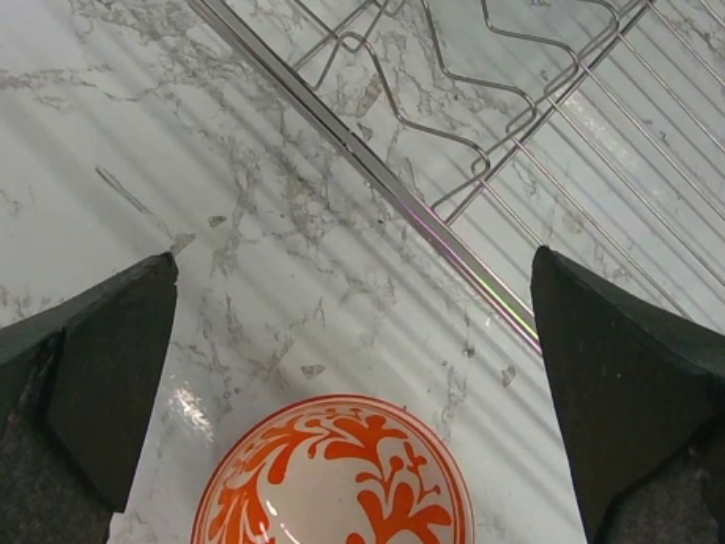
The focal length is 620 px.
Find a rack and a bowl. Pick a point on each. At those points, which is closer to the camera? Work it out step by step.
Rack: at (541, 38), depth ≈ 36.3 cm
Bowl: at (338, 480), depth ≈ 29.1 cm
Comparison: 29.1 < 36.3
Closer: bowl
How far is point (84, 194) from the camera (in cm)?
30.6
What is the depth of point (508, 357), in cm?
33.0
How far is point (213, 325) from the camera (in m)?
0.306
